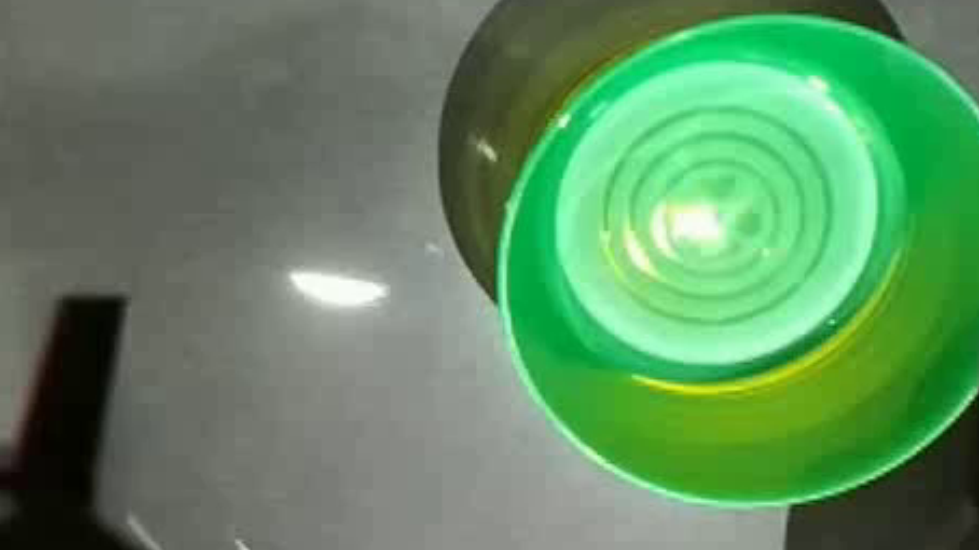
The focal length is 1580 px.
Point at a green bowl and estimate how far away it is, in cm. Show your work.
Position in the image: (762, 231)
Opposite edges: (653, 489), (864, 28)
Size in pixels = sqrt((864 - 653)**2 + (489 - 28)**2) = 507 px
Physical size ~ 12.1 cm
Depth = focal length * physical size / size in pixels = 1580 * 12.1 / 507 = 37.7 cm
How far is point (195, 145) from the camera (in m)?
0.42
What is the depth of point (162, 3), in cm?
41.1
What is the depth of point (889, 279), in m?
0.41
